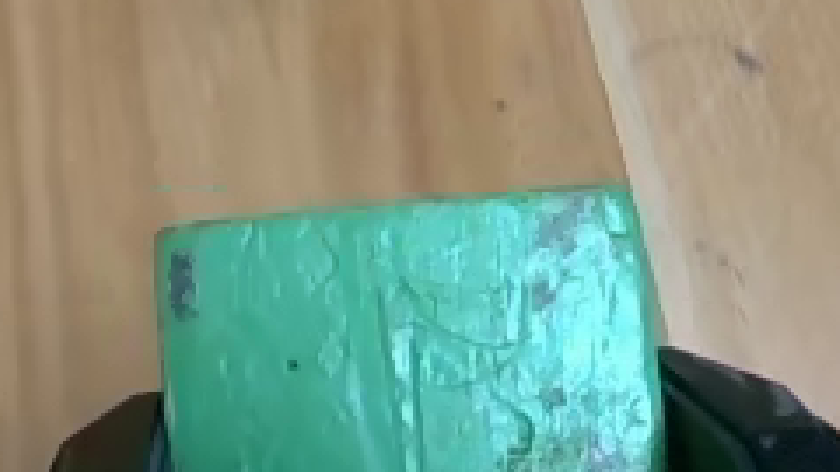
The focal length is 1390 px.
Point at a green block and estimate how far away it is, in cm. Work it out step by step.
Position in the image: (411, 386)
Opposite edges: (176, 471), (658, 432)
Size in pixels = √((658 - 176)² + (471 - 432)²) = 484 px
Physical size ≈ 3.8 cm
Depth = focal length × physical size / size in pixels = 1390 × 3.8 / 484 = 10.9 cm
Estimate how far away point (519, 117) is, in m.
0.245
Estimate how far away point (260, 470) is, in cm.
11.1
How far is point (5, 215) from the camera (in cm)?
24.8
